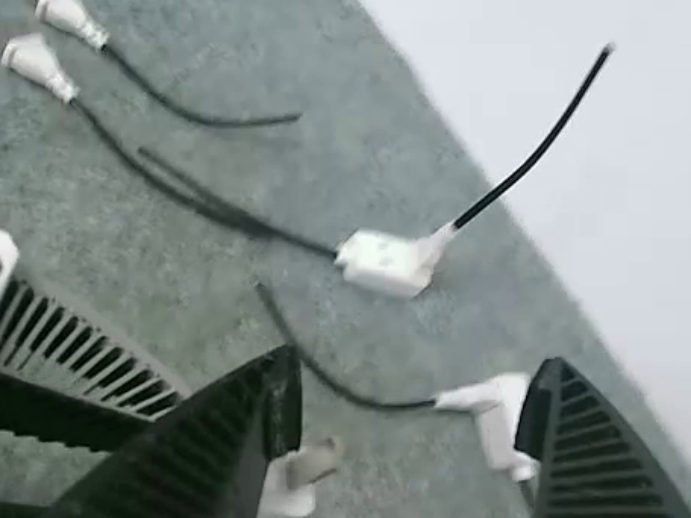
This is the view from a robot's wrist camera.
- 3D dist the spot at pixel (385, 193) to the spot at pixel (637, 88): 17.3 centimetres.
- distance from camera to the spot at pixel (229, 193): 38.5 centimetres.
- the spot at pixel (20, 293) depth from viewpoint: 13.0 centimetres.
- closest between the spot at pixel (397, 106) and the spot at pixel (637, 88): The spot at pixel (637, 88).
- measured depth of the spot at pixel (167, 47): 41.7 centimetres.
